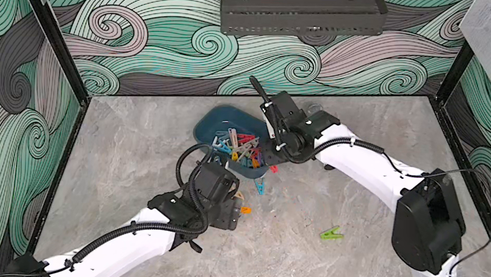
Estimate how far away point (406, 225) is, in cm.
52.4
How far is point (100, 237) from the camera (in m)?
0.493
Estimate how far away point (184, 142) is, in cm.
112.1
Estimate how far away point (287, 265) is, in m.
0.882
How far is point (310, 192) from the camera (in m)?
1.012
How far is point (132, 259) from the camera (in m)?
0.520
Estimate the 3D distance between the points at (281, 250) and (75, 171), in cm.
60.5
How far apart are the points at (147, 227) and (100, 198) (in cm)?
51.6
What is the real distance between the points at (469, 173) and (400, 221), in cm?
72.7
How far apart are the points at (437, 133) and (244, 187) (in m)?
0.613
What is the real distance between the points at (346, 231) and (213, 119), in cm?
47.5
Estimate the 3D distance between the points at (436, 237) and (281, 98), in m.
0.355
